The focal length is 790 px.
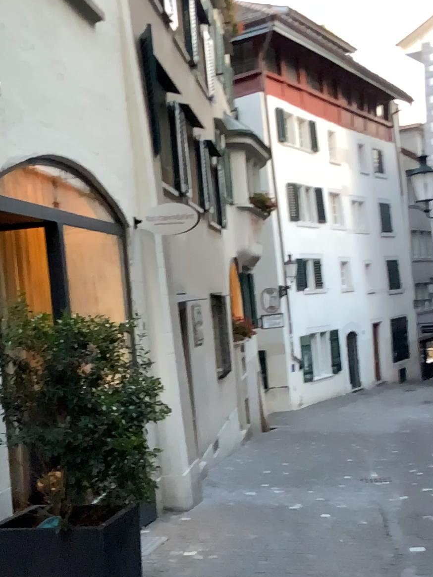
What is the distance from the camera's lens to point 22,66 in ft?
16.3

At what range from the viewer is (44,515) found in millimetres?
3739

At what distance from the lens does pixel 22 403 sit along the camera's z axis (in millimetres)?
3689

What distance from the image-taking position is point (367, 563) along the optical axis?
482cm

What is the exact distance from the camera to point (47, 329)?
11.8 feet

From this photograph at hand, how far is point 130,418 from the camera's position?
3881 millimetres
